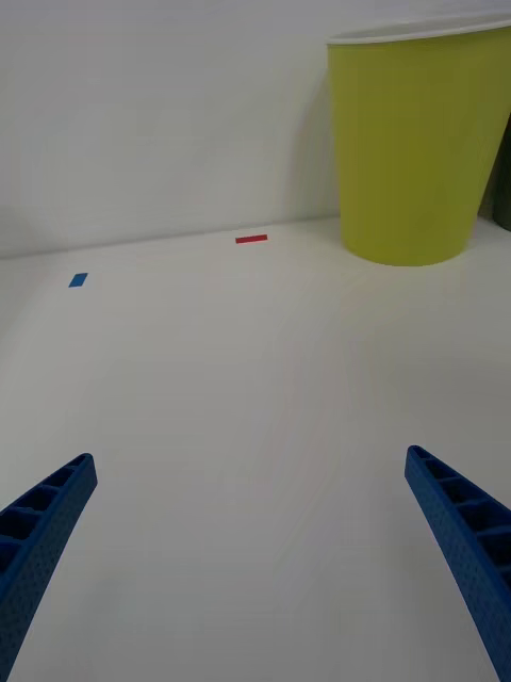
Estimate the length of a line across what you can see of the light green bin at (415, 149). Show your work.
True size: about 23.4 cm
Opposite edges: (418, 34), (436, 263)
Size in the image = sqrt((436 - 418)^2 + (263 - 34)^2) = 230 px
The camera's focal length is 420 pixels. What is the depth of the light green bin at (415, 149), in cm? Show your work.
Distance = focal length * true size / size in the image = 420 * 23.4 / 230 = 42.7 cm
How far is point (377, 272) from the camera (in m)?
0.49
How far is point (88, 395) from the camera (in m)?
0.37
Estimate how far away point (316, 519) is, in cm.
26.1
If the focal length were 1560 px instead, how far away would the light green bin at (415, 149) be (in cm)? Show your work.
Distance = focal length * true size / size in the image = 1560 * 23.4 / 230 = 158.7 cm
